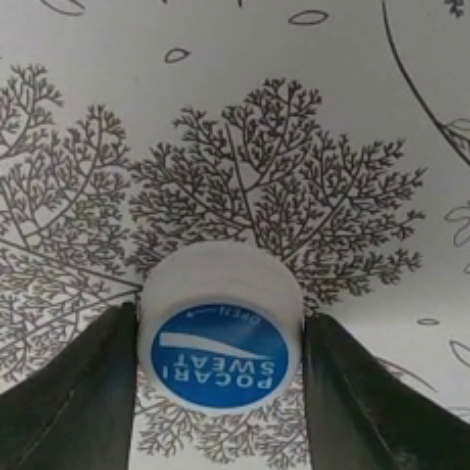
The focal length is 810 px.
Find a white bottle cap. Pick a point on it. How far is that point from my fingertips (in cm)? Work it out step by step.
Where the fingertips would meet: at (217, 327), depth ≈ 14.9 cm
White bottle cap: at (219, 299), depth ≈ 13.6 cm
Ahead = object depth − fingertip depth = 13.6 − 14.9 = -1.3 cm
Right of the fingertips ≈ 0.1 cm
Down from the fingertips ≈ -0.6 cm
Distance = √(ahead² + right² + down²) = √((-1.3)² + 0.1² + (-0.6)²) = 1.4 cm
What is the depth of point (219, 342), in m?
0.139
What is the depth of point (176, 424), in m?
0.172
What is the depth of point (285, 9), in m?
0.123
